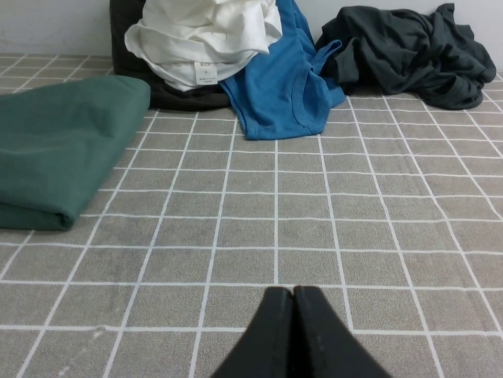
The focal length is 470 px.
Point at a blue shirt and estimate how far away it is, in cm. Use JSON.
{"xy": [281, 89], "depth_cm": 57.2}
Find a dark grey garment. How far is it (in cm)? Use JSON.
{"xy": [409, 50], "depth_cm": 63.7}
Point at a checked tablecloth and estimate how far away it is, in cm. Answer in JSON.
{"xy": [404, 220], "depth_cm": 41.8}
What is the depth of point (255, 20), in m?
0.57
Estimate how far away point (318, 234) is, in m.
0.39
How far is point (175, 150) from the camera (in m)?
0.49
